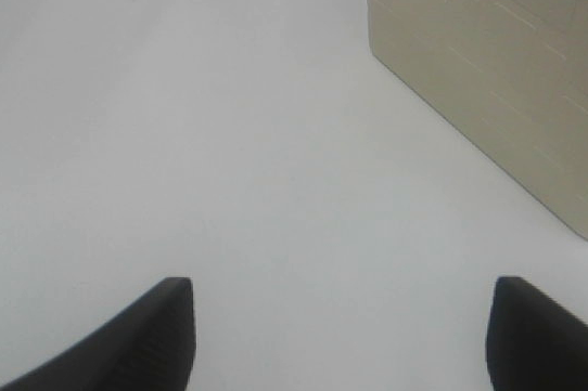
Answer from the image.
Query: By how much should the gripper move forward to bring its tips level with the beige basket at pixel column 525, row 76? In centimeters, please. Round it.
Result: 27
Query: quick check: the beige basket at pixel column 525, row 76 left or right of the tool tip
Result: right
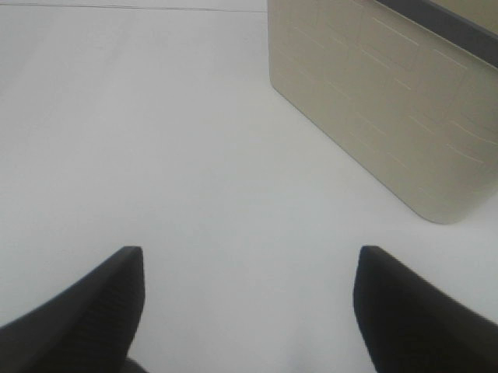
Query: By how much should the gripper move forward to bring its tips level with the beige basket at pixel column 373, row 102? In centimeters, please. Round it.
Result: 28
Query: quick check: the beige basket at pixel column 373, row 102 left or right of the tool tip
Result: right
